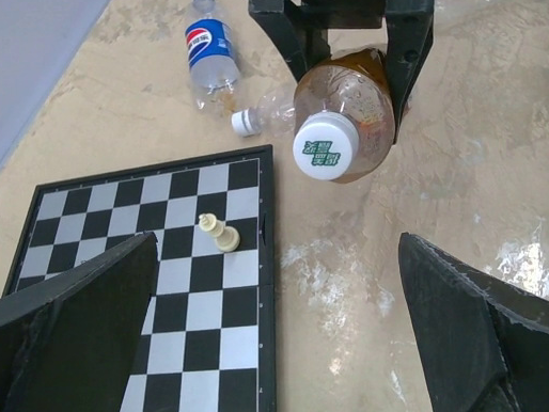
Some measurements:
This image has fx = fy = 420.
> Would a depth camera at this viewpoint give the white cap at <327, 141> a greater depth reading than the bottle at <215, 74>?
No.
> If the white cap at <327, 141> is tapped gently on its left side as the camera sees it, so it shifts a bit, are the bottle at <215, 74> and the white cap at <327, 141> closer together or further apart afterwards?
Further apart.
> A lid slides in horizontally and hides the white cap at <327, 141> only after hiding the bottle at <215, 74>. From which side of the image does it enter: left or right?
Left.
